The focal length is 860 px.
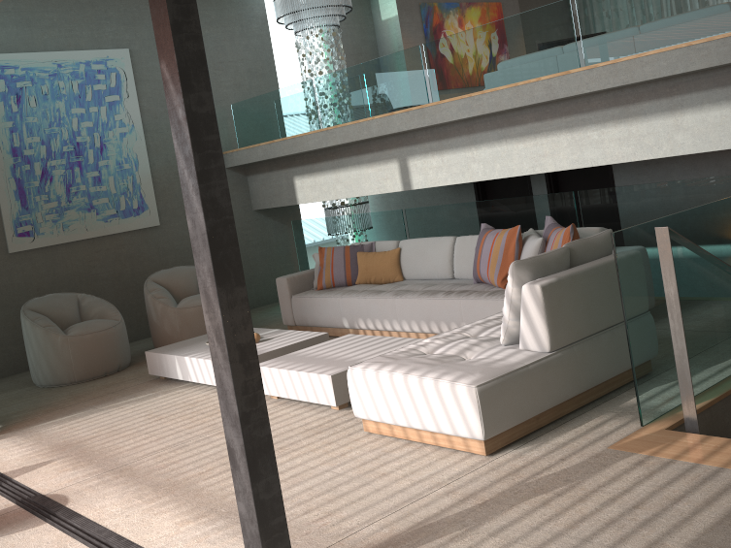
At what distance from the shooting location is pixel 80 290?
9.23 m

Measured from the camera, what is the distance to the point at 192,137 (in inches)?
116

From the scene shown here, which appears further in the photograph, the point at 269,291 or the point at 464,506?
the point at 269,291

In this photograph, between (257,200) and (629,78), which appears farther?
(257,200)

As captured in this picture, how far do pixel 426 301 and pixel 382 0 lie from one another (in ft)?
20.9

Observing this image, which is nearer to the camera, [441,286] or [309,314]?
[441,286]

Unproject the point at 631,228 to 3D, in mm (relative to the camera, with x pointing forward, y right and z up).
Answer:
(4340, 1337, 232)

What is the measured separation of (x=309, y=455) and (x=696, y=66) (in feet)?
11.9

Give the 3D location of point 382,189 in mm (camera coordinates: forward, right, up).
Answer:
(8783, 179, 870)

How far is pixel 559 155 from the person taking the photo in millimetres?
7070

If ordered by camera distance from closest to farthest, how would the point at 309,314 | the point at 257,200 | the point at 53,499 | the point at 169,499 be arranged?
the point at 169,499 < the point at 53,499 < the point at 309,314 < the point at 257,200

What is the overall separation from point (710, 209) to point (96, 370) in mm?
5427

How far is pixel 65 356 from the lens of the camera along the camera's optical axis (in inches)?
303

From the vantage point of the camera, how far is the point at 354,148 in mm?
8980

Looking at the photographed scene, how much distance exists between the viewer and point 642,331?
4.37 meters

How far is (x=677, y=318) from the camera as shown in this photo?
4.20 meters

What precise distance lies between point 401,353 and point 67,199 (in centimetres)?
550

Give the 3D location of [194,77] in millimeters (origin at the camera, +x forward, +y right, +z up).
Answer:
(2952, -599, 690)

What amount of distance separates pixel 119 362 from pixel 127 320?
165 cm

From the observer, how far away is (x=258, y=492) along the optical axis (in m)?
3.11

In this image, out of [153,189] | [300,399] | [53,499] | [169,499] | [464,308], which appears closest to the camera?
[169,499]

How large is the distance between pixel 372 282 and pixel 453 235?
1.24 meters

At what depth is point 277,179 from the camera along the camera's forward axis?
10.1 meters
